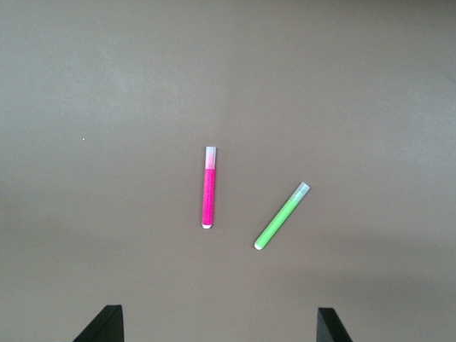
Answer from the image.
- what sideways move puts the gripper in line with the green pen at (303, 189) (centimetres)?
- About 10.7 centimetres to the right.
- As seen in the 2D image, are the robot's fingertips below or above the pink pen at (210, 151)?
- The robot's fingertips appear below the pink pen at (210, 151) in the 2D image.
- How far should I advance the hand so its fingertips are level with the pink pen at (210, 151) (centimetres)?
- The pink pen at (210, 151) is 37.8 centimetres ahead.
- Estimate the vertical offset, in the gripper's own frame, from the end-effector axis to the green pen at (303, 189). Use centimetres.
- It's 2.7 centimetres up.
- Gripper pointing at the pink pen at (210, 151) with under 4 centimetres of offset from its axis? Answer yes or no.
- no
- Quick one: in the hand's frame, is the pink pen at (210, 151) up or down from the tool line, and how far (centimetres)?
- You'd move 8.8 centimetres up.
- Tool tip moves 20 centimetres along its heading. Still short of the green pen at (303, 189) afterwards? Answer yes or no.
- yes
